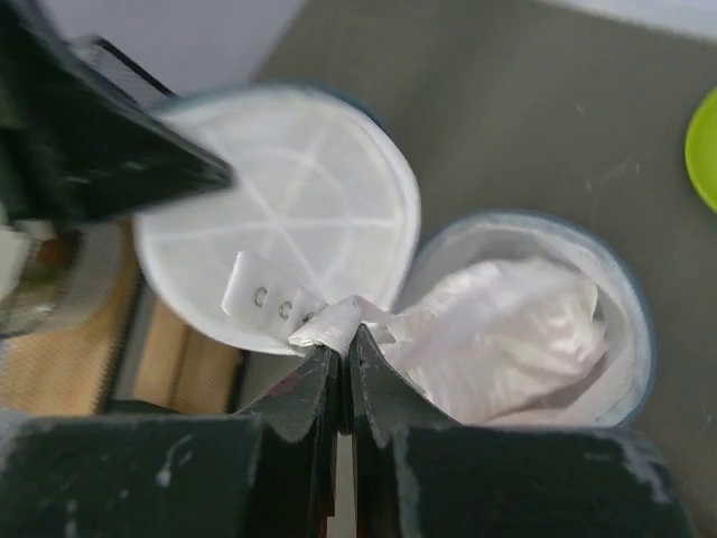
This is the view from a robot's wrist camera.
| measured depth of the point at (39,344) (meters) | 0.371 |
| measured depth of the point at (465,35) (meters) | 0.474 |
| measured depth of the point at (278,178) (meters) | 0.253 |
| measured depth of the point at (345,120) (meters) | 0.234 |
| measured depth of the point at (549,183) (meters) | 0.391 |
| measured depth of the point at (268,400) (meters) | 0.084 |
